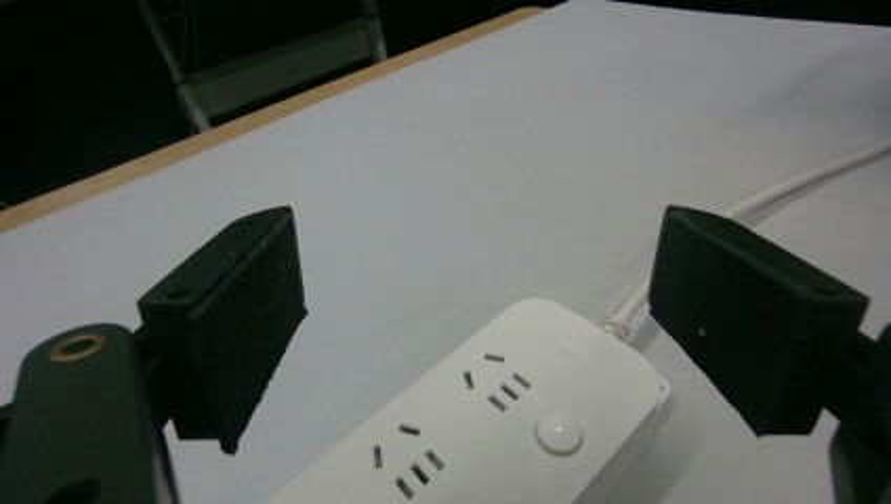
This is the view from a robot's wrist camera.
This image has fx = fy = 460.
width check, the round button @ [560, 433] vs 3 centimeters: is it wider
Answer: no
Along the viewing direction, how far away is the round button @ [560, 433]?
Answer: I'd say 14.8 centimeters.
